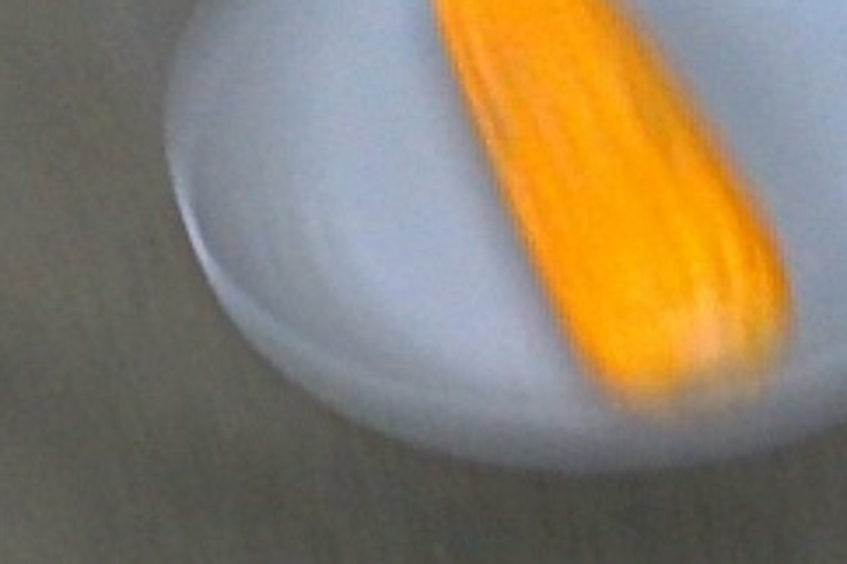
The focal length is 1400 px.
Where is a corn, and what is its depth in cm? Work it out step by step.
Location: (645, 236)
Edge pixels: (505, 191), (686, 100)
Size in pixels = sqrt((686 - 505)^2 + (191 - 100)^2) = 203 px
True size: about 4.8 cm
Distance = focal length * true size / size in pixels = 1400 * 4.8 / 203 = 33.1 cm
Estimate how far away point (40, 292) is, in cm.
37.8
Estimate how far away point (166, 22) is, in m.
0.44
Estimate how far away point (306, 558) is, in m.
0.32
